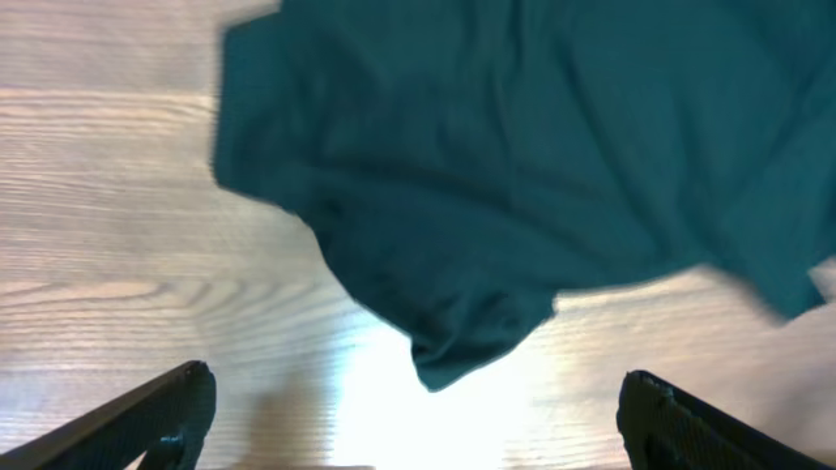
the dark fabric at (517, 149) lateral side vs the fingertips - Right.
fingertip approach offset of the dark fabric at (517, 149) - 30 centimeters.
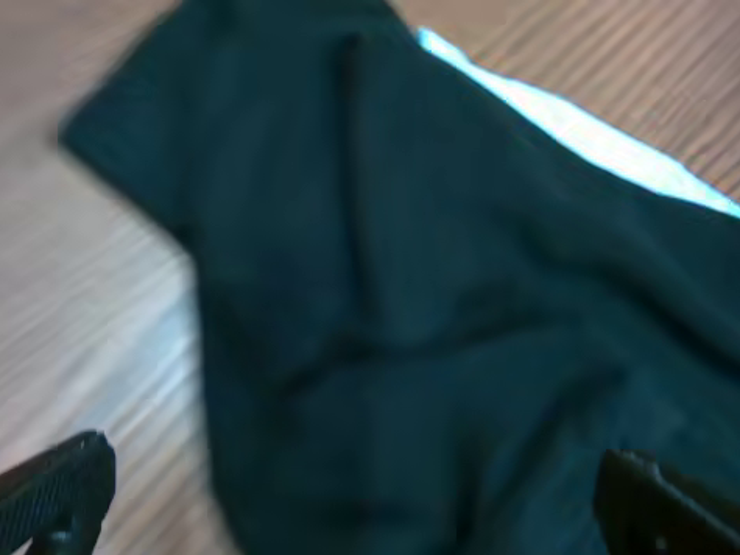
the dark fabric at (486, 317) lateral side vs the fingertips - Right.
fingertip approach offset of the light blue fabric garment at (611, 148) - 21 centimeters.
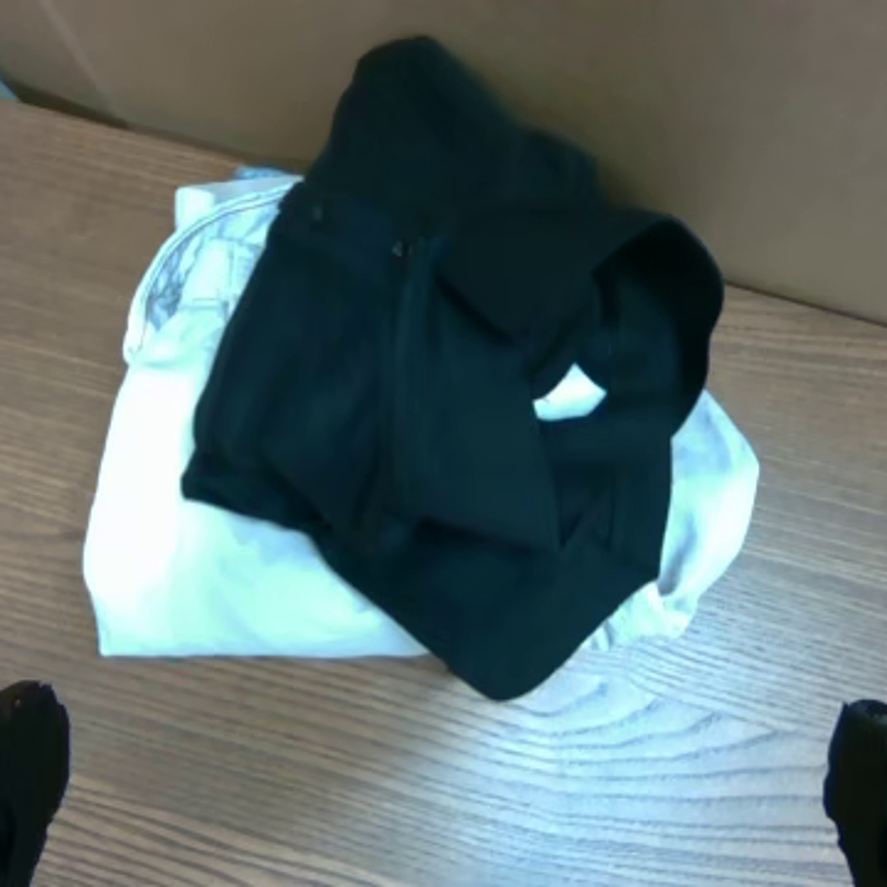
fingertip approach offset of the black cloth at (454, 279) - 26 centimeters.
